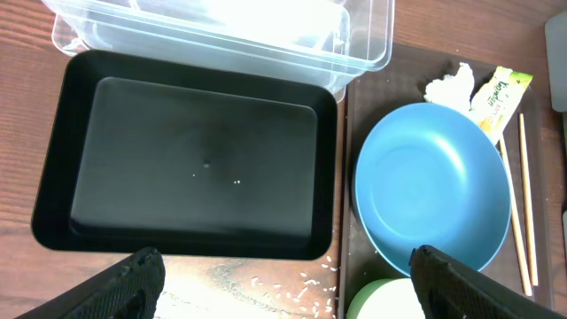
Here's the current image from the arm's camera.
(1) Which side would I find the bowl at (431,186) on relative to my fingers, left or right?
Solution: Right, judging by the image.
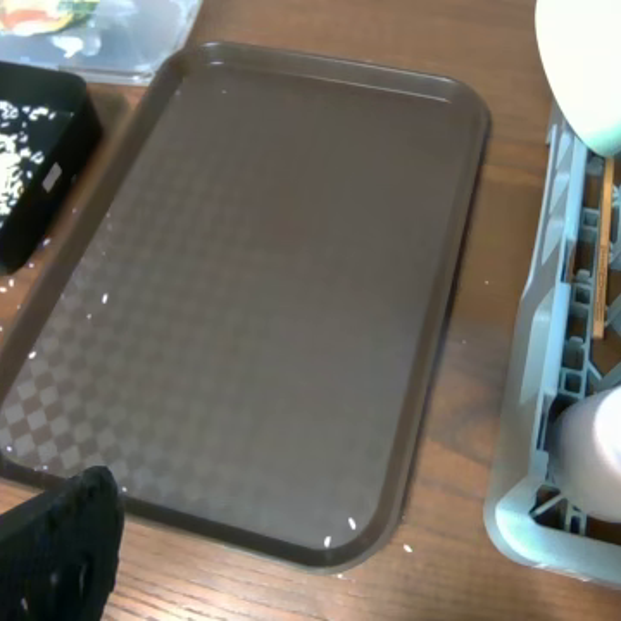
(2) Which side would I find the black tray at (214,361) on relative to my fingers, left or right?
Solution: Left, judging by the image.
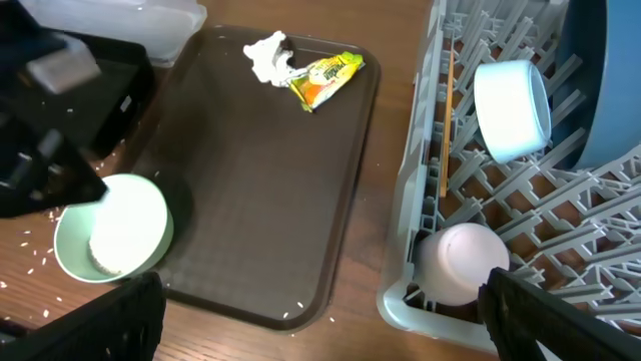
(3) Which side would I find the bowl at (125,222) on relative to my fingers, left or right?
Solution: Left, judging by the image.
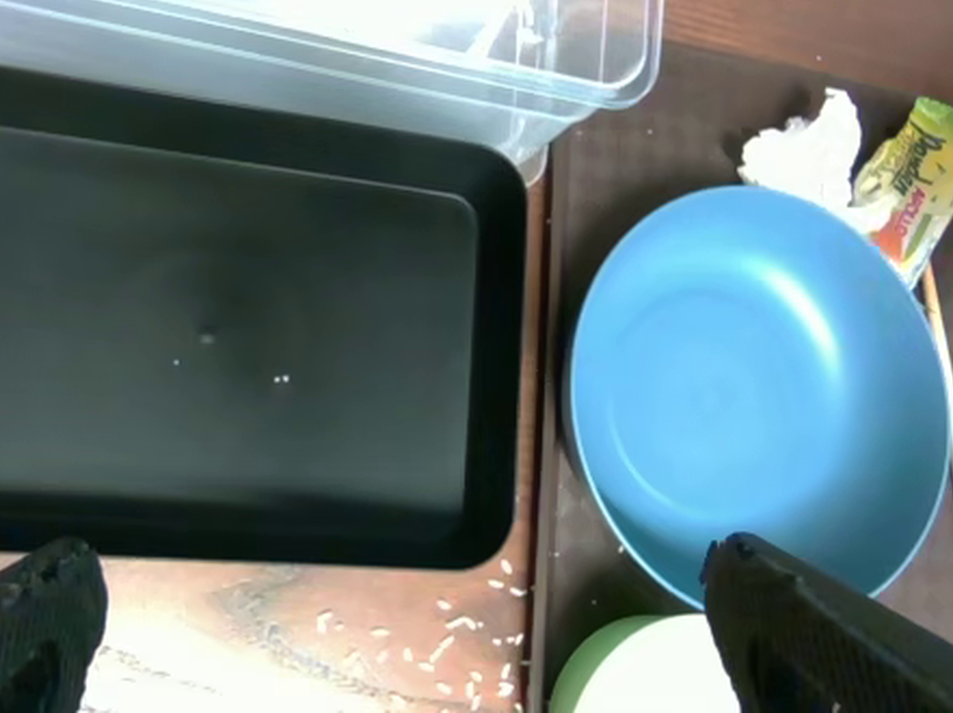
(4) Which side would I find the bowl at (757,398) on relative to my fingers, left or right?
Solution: Right, judging by the image.
